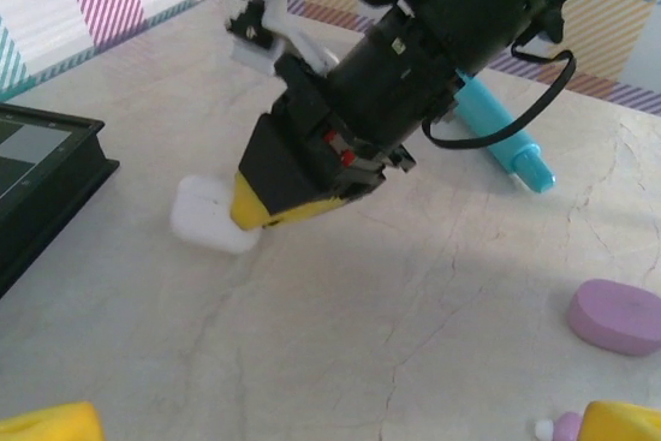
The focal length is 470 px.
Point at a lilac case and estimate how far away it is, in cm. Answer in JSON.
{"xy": [621, 316], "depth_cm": 28.7}
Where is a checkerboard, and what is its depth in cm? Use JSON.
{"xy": [7, 190], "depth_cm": 31.7}
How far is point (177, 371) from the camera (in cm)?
27.8
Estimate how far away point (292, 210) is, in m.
0.274
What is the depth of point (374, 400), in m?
0.270
